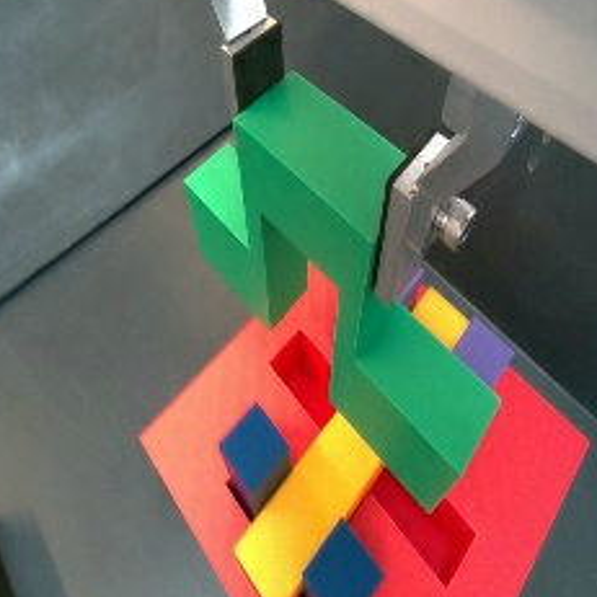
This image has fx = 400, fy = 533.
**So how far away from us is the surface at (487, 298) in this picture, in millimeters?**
About 386 millimeters

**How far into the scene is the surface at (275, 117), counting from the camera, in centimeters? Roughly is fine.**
About 15 centimeters

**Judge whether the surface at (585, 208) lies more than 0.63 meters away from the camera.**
No

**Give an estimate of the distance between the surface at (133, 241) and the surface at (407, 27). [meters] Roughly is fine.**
About 0.42 meters

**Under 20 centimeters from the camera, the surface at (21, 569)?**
No

